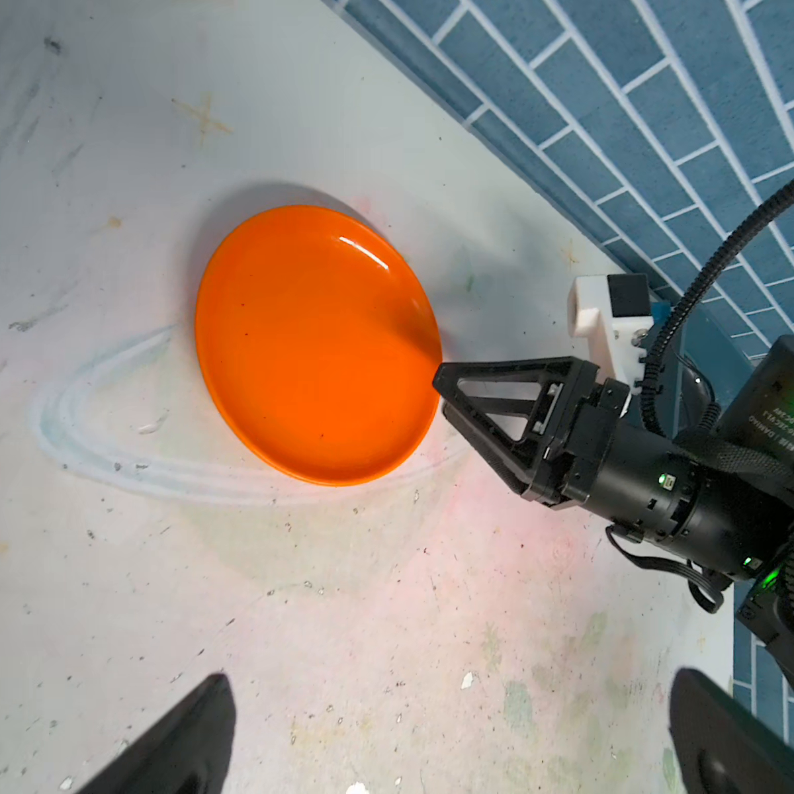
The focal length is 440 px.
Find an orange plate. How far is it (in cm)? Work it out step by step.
Position in the image: (315, 323)
Opposite edges: (212, 398), (424, 292)
Size in the image = sqrt((424 - 212)^2 + (398 - 292)^2) = 237 px
Actual size: about 14.8 cm
Depth = focal length * actual size / size in the image = 440 * 14.8 / 237 = 27.5 cm
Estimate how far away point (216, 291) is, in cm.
22.9
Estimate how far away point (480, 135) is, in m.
0.395
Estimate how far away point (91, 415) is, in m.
0.201
